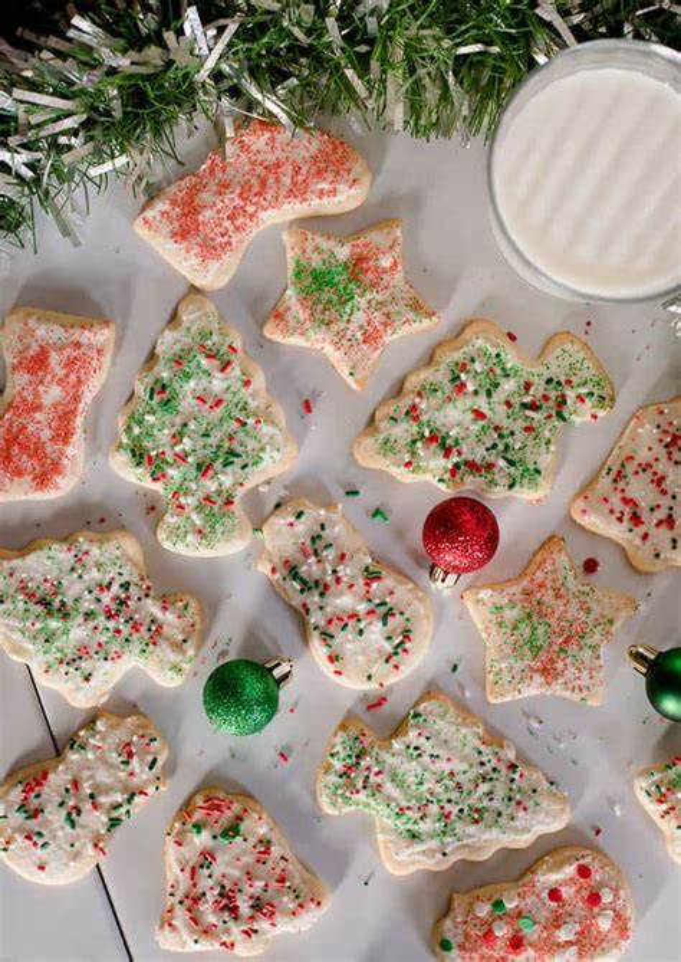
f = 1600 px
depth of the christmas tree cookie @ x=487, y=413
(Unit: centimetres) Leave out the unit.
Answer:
56.8
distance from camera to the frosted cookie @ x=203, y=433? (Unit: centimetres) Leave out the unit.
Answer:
56.7
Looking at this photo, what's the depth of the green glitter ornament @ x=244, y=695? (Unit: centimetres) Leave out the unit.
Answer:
53.4
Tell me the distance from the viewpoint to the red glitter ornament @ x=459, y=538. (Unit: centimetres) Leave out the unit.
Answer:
53.0
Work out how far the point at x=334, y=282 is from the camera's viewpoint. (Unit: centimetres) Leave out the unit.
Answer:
56.6
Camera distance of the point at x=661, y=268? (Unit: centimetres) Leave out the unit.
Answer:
51.9
